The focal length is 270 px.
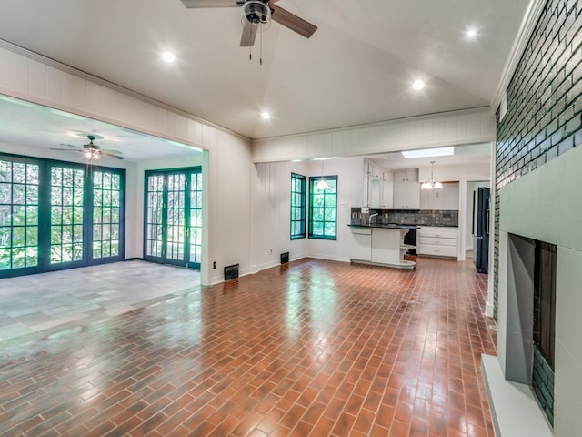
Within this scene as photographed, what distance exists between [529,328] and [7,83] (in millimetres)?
5016

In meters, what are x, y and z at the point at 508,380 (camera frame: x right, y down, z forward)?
(1.68, 1.24, 2.08)

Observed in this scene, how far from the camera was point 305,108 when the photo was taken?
169 inches

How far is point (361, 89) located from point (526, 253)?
8.71ft

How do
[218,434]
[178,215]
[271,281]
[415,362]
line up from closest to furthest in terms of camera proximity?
[218,434] < [415,362] < [271,281] < [178,215]

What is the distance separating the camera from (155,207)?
7.29 metres

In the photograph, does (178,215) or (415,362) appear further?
(178,215)

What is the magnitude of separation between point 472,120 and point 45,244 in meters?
8.49

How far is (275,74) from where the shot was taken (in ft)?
11.1

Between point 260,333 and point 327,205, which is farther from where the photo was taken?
point 327,205

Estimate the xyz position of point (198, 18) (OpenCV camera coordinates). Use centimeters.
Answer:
(-84, -182, 246)

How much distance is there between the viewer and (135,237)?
755cm

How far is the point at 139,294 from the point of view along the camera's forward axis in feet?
14.7

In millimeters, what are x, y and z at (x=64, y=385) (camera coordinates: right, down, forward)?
(-1795, 1320, 2135)

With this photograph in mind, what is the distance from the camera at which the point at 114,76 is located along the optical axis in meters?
3.20

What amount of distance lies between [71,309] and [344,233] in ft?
19.5

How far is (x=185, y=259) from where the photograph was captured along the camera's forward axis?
6.66 metres

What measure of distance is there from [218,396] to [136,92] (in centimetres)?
373

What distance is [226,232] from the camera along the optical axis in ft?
17.5

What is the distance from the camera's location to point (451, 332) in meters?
3.16

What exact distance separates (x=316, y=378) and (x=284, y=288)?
2.64 metres

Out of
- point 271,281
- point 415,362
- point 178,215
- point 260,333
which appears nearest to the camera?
point 415,362

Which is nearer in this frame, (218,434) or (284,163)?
(218,434)
